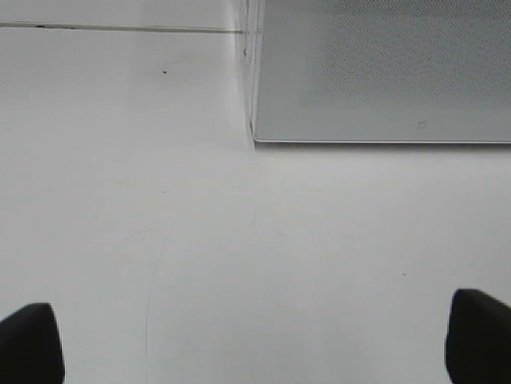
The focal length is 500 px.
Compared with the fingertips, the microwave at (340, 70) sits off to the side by 8.4cm to the right.
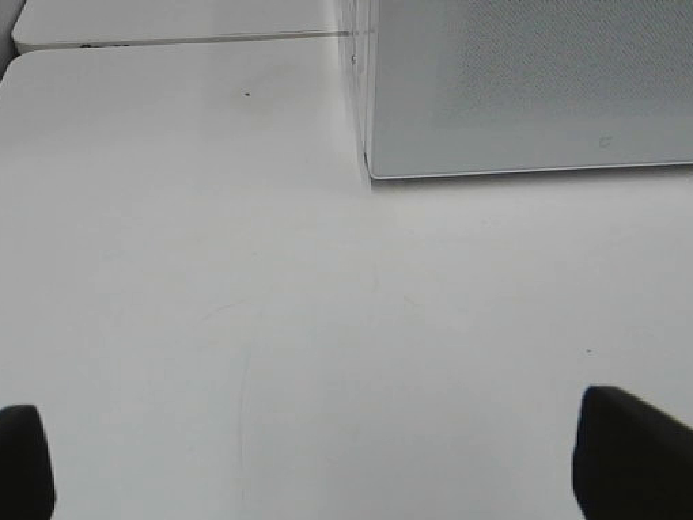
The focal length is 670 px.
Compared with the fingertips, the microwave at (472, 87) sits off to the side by 11.9cm to the right.
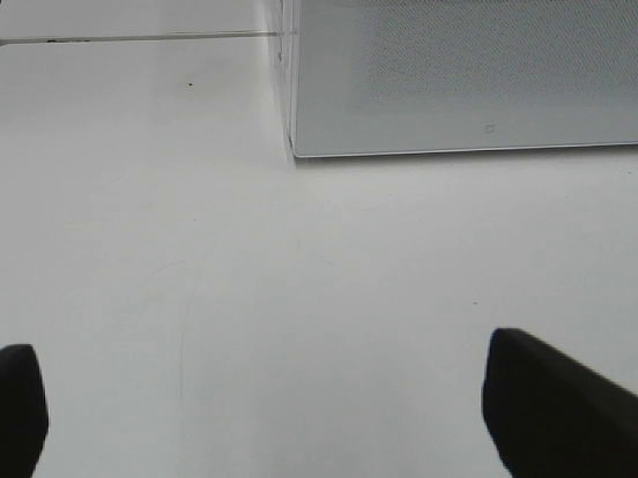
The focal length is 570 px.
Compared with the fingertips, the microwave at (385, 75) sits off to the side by 10.7cm to the right.
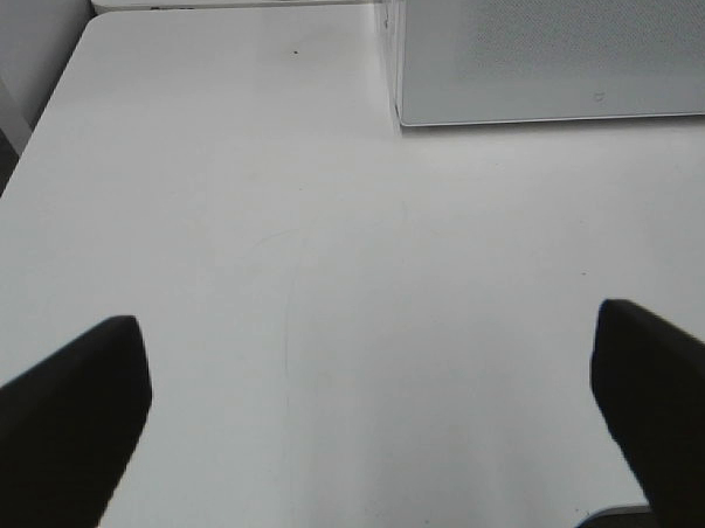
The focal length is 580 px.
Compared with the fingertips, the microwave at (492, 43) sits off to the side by 10.7cm to the right.
